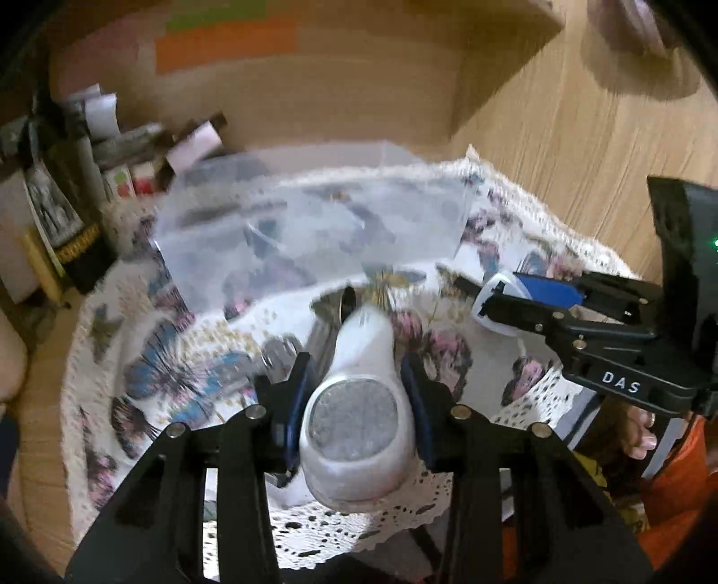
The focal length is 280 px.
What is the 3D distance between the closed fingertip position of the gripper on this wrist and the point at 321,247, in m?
0.099

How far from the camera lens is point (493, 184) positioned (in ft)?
1.363

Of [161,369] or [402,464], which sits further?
[161,369]

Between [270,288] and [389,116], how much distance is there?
39.2cm

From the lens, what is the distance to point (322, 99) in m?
0.354

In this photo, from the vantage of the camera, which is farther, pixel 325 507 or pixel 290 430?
pixel 325 507

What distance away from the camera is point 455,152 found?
0.483 metres

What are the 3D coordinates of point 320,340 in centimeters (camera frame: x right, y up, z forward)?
(-2.6, -3.4, 18.3)

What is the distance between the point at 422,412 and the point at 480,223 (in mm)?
321

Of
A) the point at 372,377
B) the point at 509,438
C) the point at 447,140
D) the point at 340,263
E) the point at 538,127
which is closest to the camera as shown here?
the point at 509,438

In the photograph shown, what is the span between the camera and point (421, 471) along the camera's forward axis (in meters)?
0.124

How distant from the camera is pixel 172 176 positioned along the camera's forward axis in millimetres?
269

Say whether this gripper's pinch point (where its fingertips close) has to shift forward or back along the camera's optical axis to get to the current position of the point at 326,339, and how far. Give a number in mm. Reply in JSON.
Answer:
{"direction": "forward", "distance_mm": 52}

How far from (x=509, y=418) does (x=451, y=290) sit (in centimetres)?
12.2

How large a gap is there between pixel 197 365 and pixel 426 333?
166 mm

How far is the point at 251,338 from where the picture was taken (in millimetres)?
181

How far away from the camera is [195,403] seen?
0.462 ft

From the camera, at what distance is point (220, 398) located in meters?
0.146

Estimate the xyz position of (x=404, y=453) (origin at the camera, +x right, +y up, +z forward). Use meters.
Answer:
(0.014, -0.049, 0.072)

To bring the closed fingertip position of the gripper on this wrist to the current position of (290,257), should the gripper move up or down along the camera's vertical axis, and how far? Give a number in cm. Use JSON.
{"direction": "up", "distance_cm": 5.8}

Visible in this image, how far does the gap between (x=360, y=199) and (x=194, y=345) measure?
15.6 cm

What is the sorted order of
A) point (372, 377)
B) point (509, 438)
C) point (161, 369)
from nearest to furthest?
point (509, 438), point (372, 377), point (161, 369)

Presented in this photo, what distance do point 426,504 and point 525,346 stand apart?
146 mm

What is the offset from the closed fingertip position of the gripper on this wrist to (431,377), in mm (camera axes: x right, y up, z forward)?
(49, -23, 41)

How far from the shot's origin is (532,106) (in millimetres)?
292

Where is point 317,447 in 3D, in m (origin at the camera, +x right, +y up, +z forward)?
(-0.012, -0.046, 0.072)

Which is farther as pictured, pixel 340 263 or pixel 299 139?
pixel 299 139
